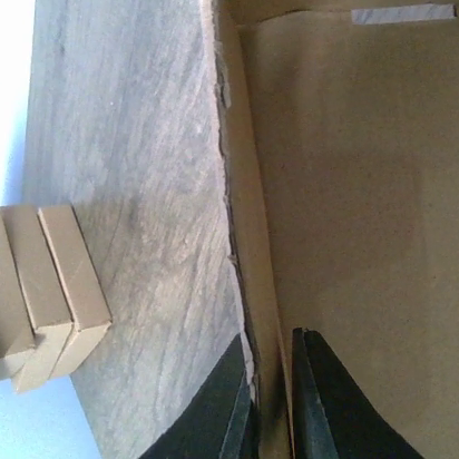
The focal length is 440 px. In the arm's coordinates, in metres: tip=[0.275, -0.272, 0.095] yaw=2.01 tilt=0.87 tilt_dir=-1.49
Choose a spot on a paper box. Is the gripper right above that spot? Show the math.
Paper box: at (50, 316)
Where the gripper would land: (450, 274)
Error right in the picture ~ -0.341 m
Error up in the picture ~ -0.115 m
Picture right, in the arm's axes = (cos(yaw), sin(yaw)) = (cos(2.01), sin(2.01)) = (-0.425, 0.905)
Picture up, in the arm's axes = (-sin(yaw), cos(yaw)) = (-0.905, -0.425)
Move = error right * picture right + error up * picture up = -0.341 * (-0.425, 0.905) + (-0.115) * (-0.905, -0.425) = (0.249, -0.260) m
Goal = tip + move = (0.275, -0.272) + (0.249, -0.260) = (0.524, -0.532) m
Length of the move = sqrt(0.249**2 + (-0.260)**2) = 0.360 m
Lined up (within 0.02 m)? 0.360 >= 0.02, so no
